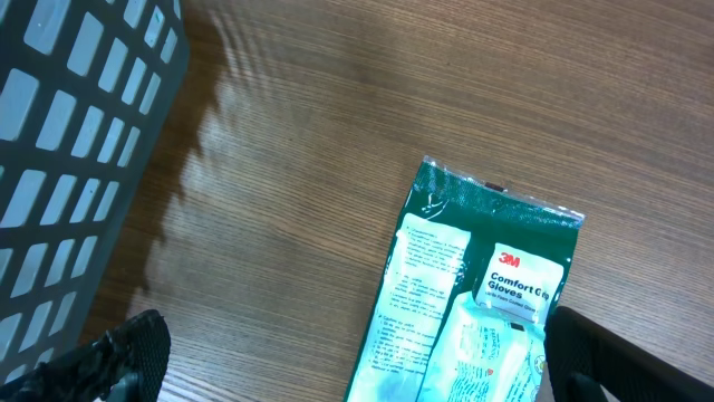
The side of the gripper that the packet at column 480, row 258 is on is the right.
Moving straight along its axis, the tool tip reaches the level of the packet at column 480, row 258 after 15.4 cm.
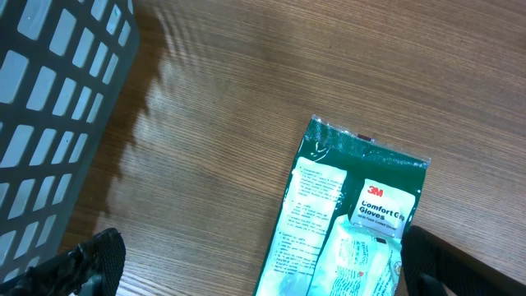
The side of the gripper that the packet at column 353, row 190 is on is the right.
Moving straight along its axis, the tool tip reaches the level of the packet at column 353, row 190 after 15.4 cm.
